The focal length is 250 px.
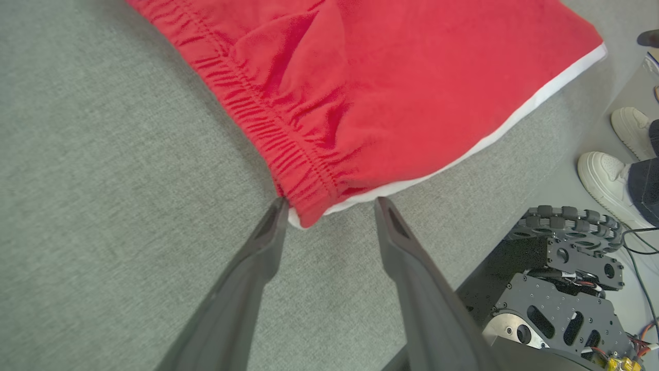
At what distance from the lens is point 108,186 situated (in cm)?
10.5

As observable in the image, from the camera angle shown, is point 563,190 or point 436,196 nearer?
point 436,196

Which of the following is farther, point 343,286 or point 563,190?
point 563,190

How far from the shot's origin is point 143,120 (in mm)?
113

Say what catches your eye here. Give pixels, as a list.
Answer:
- gathered waistband (304, 170)

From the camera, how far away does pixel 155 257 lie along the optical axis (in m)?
0.10

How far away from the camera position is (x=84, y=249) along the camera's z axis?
99mm

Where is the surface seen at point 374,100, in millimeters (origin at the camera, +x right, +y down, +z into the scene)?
(24, -42, 134)

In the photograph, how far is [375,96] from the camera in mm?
135

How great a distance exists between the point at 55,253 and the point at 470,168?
0.714 feet

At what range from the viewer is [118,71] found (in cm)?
11.6

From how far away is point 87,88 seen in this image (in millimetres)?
111

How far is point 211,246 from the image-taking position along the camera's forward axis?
111 mm

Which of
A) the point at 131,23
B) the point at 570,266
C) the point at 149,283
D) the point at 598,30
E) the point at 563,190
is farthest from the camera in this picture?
the point at 563,190

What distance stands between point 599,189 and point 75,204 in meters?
0.87

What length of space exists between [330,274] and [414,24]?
0.16 m

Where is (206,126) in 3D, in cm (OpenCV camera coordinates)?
(-5.9, -2.5, 11.9)

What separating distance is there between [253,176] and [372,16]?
0.377 feet
